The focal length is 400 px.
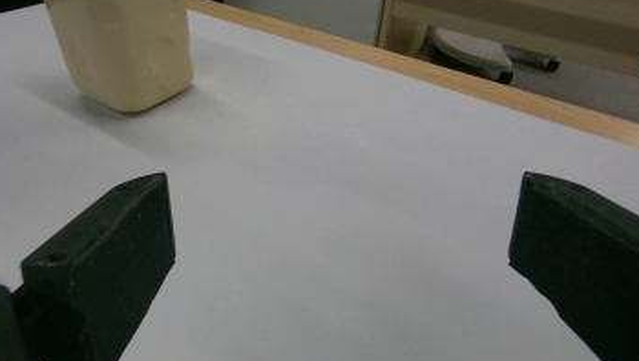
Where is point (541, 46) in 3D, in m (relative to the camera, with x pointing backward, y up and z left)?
(-1.275, 0.433, -0.713)

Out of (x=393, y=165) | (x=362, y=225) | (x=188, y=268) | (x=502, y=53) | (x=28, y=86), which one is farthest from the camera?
(x=502, y=53)

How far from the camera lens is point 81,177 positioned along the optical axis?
0.260 m

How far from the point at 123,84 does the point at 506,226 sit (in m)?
0.292

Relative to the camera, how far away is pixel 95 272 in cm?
6.4

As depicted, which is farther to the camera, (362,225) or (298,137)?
(298,137)

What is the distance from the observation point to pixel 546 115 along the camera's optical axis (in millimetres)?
404

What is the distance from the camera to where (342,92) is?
375 mm

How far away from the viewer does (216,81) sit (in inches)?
14.73

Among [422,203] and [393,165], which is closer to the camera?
[422,203]

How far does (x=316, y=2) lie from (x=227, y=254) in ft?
4.990

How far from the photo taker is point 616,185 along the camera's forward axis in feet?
0.978

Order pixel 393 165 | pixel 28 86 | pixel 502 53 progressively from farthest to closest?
1. pixel 502 53
2. pixel 28 86
3. pixel 393 165

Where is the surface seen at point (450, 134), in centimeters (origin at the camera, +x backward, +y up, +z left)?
(-33.4, 3.9, -10.9)

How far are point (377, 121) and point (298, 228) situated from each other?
14.1 centimetres

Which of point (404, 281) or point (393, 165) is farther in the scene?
point (393, 165)

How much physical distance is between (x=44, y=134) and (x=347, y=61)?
0.954 ft

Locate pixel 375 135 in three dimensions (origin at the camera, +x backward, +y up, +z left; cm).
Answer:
(-32.5, 3.7, -4.5)

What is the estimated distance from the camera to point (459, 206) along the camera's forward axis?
0.879 feet

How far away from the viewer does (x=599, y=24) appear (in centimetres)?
115.7

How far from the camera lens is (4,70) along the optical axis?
14.28 inches

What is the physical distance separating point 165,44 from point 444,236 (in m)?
0.250

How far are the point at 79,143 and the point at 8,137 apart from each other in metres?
0.054
